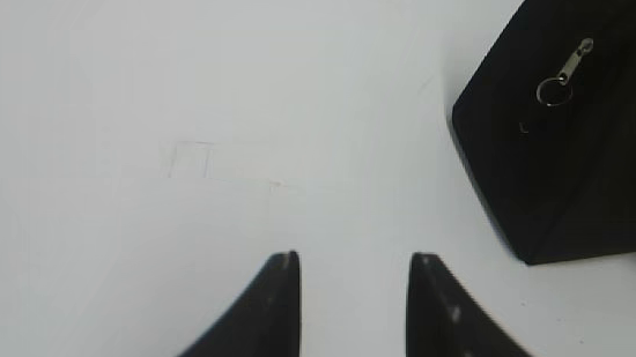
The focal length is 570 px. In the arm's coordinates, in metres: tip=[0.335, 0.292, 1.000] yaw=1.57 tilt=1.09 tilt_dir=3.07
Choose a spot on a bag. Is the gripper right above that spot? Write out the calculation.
Bag: at (586, 161)
Going straight down, the gripper lands: below the image
Error right in the image ≈ 0.175 m
Error up in the image ≈ 0.181 m
Image right, in the arm's axes = (cos(yaw), sin(yaw)) = (cos(1.57), sin(1.57)) = (0.001, 1.000)
Image up, in the arm's axes = (-sin(yaw), cos(yaw)) = (-1.000, 0.001)
Move = error right · image right + error up · image up = 0.175 · (0.001, 1.000) + 0.181 · (-1.000, 0.001) = (-0.181, 0.175) m
Goal = tip + move = (0.335, 0.292) + (-0.181, 0.175) = (0.154, 0.467) m
Length of the move = √((-0.181)² + 0.175²) = 0.252 m
Lined up (within 0.02 m)? 0.252 ≥ 0.02, so no
